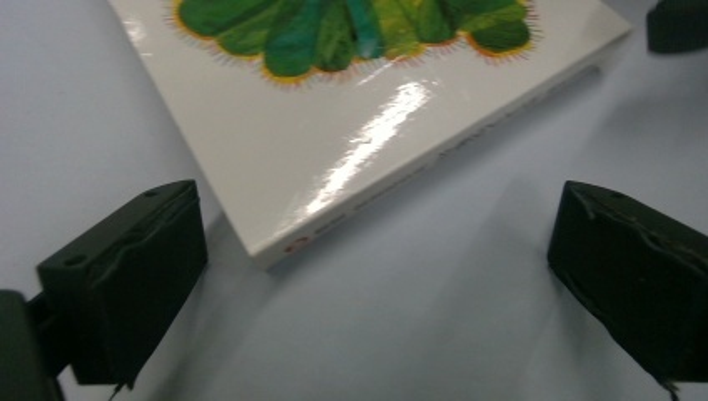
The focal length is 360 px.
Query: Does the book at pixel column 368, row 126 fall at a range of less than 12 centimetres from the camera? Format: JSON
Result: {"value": true}
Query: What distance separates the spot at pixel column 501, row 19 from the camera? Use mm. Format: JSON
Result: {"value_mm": 97}
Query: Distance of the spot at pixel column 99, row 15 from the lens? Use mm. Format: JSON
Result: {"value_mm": 127}
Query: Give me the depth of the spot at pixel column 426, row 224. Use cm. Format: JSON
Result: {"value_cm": 10.1}
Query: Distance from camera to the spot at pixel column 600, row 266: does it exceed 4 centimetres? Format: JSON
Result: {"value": true}
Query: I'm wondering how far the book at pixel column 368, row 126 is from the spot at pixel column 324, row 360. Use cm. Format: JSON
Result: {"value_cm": 5.7}
